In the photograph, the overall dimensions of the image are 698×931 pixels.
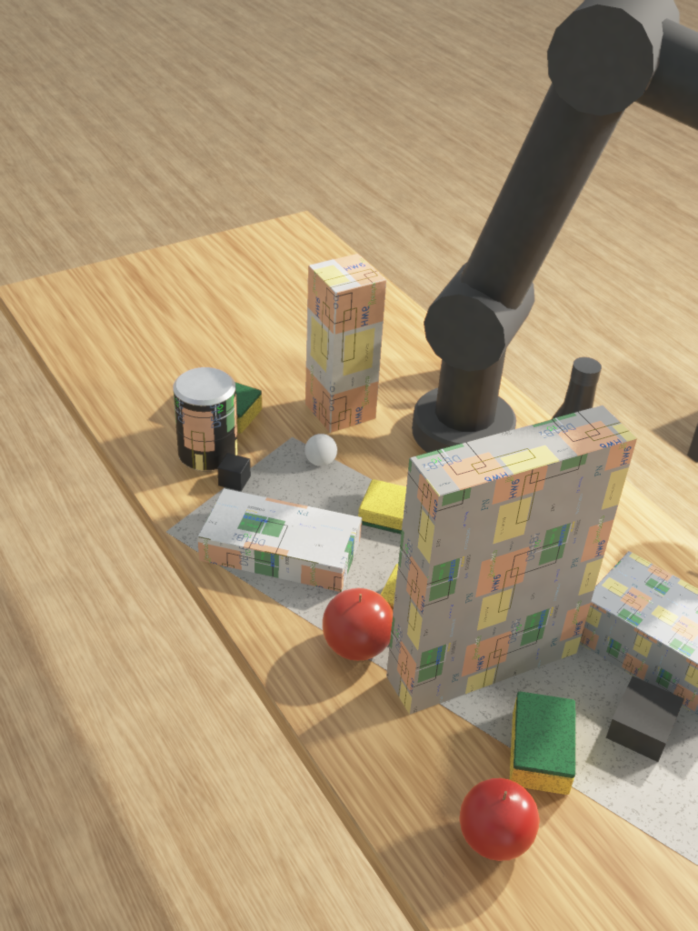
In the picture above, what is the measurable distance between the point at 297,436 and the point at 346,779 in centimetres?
50.7

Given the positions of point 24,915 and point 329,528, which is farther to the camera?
point 24,915

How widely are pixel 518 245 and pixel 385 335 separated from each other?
1.406ft

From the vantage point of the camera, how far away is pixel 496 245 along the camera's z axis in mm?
1175

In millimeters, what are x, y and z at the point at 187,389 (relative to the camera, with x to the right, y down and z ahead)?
(-190, -89, 1265)

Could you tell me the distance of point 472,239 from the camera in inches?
130.93

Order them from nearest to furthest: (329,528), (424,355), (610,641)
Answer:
(610,641)
(329,528)
(424,355)

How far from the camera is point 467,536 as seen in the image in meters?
0.92

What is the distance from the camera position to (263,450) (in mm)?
1357

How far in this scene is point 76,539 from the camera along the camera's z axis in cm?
226.3

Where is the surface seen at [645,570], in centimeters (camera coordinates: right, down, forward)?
(31.3, 11.1, 113.1)

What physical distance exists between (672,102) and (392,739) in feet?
2.17

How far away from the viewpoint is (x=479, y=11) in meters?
4.98

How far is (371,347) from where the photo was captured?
1.33 meters

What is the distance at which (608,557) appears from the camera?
4.064 feet

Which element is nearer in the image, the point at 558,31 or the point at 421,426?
the point at 558,31

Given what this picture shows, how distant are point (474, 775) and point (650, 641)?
22.3 cm
